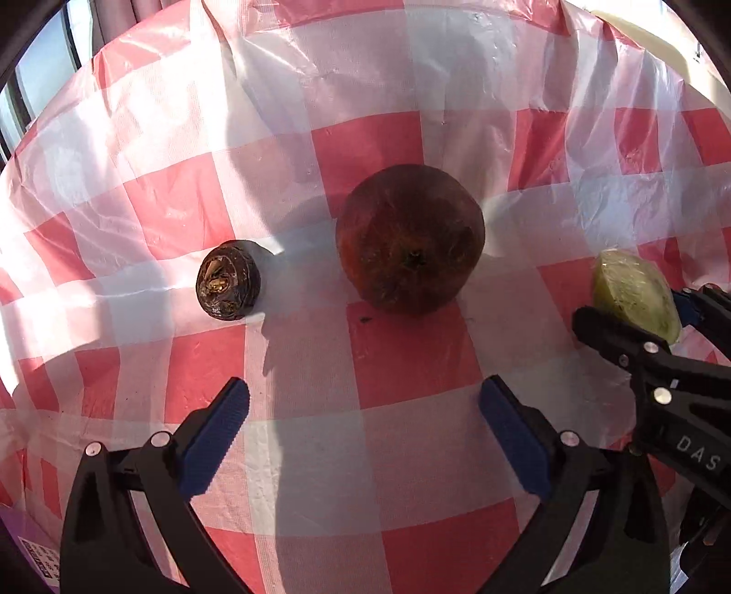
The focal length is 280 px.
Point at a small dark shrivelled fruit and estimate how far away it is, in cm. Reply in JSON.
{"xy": [410, 231], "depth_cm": 9.3}
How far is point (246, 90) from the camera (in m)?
0.090
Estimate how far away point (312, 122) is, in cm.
11.2
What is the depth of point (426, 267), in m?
0.096
